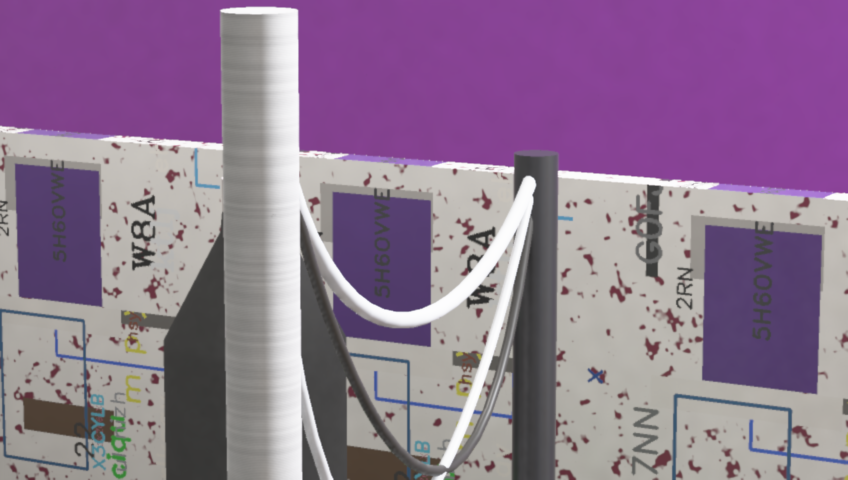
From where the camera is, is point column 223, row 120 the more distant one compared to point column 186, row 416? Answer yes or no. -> No.
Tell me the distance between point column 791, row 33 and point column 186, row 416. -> Approximately 3.36m.
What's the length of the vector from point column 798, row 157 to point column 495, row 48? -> Approximately 0.72m.
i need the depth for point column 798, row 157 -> Approximately 4.38m.
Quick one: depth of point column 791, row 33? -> Approximately 4.35m.
